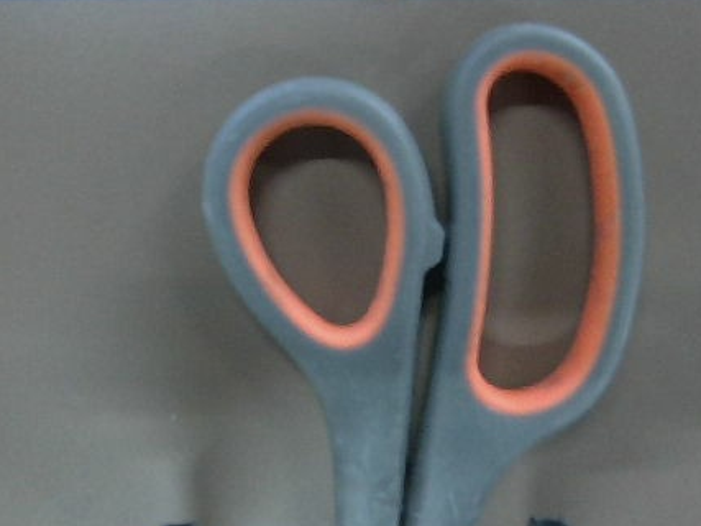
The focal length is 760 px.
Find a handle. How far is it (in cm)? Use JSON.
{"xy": [481, 424], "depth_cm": 14.4}
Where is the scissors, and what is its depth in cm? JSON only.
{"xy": [404, 520], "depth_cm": 15.0}
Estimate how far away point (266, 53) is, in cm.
14.3
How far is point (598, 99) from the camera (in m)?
0.140
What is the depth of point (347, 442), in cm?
14.7
